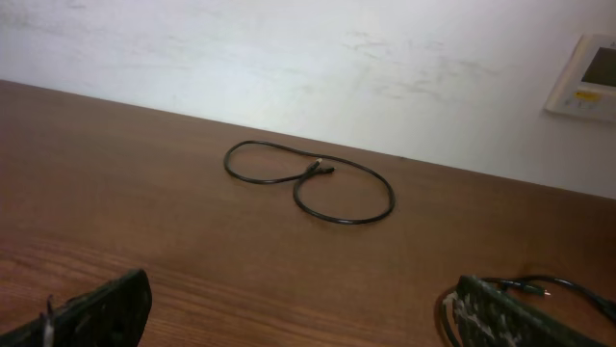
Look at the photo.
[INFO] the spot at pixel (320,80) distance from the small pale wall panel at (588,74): 0.439 metres
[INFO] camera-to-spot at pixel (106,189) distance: 0.399 metres
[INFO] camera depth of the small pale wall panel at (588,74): 0.504 metres
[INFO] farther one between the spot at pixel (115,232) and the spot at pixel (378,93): the spot at pixel (378,93)
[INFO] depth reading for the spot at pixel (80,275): 0.285 metres
